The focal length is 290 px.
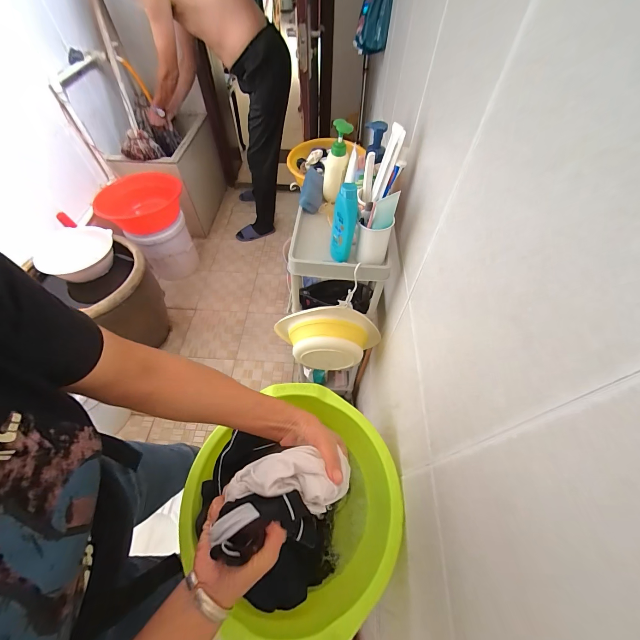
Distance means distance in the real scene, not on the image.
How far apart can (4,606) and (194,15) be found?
161.0 cm

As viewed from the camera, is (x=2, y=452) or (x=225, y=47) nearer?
(x=2, y=452)

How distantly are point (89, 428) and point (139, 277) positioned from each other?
1.126 m

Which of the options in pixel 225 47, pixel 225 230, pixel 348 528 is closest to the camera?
pixel 348 528

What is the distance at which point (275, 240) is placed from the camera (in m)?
2.078

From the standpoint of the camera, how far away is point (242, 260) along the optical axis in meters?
2.094

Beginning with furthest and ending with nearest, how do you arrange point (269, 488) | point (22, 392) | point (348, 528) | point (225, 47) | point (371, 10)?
point (225, 47) > point (371, 10) > point (348, 528) > point (269, 488) > point (22, 392)

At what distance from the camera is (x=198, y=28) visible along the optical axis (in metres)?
1.117

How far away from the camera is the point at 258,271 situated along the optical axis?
6.677 feet

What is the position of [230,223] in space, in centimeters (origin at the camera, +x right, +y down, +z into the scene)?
(-68.4, -73.3, 217.5)

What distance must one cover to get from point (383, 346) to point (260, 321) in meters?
1.127

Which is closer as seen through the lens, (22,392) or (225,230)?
(22,392)

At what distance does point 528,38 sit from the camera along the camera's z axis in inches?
8.81

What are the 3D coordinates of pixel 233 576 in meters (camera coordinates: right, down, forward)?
(-0.100, 0.296, 0.329)

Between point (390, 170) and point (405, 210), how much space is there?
0.091 meters

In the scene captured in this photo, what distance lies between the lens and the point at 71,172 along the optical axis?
1.304 metres

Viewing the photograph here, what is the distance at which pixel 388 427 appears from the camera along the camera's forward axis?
71.3 centimetres

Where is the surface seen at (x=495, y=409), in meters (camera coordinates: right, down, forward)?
(0.162, 0.082, 0.263)

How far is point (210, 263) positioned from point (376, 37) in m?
1.638

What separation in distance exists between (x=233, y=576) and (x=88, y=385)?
0.270 meters

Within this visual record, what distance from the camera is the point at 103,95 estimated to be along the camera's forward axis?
1358mm

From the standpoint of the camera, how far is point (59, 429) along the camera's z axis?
237 mm

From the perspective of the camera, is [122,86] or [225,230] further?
[225,230]
